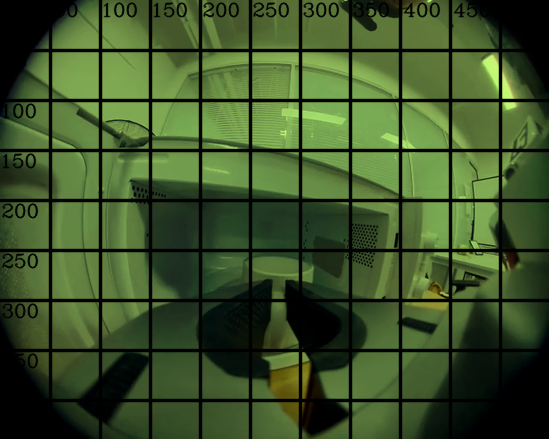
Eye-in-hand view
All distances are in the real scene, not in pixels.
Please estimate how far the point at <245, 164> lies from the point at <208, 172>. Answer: roughly 2.8 centimetres
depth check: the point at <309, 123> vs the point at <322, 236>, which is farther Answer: the point at <309, 123>
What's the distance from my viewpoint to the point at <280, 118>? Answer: roughly 77.6 centimetres
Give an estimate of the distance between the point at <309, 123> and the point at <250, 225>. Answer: roughly 85.6 centimetres
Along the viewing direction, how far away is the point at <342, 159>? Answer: roughly 77.2 centimetres
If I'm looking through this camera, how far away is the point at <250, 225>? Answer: roughly 36.1 centimetres
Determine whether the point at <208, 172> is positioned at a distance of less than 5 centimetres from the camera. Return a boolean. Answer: false
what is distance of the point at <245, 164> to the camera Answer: roughly 8.9 centimetres
